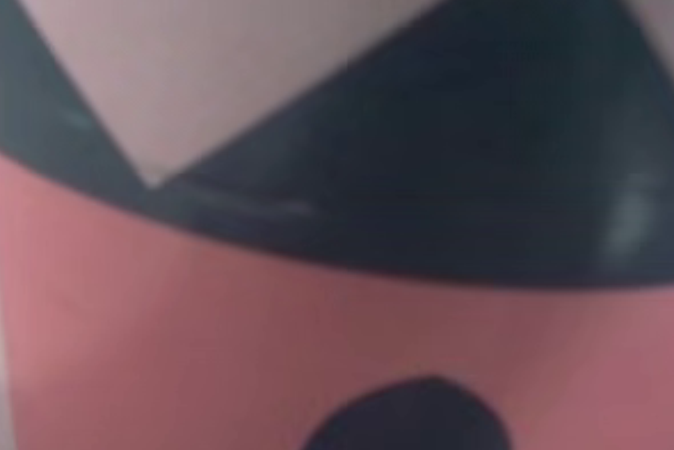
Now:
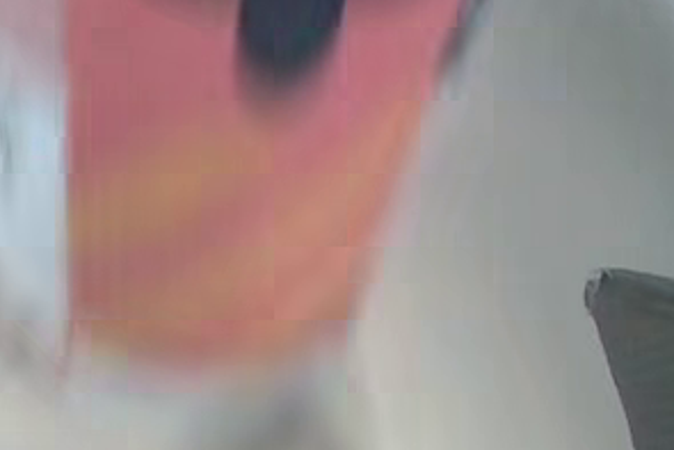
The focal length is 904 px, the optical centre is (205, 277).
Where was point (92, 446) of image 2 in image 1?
out of view
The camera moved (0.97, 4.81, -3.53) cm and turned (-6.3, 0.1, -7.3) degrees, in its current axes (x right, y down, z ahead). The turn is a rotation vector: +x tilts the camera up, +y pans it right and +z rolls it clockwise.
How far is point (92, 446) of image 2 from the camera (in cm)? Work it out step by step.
Match in image 1: out of view, so can't triangulate
Depth ≈ 12.3 cm
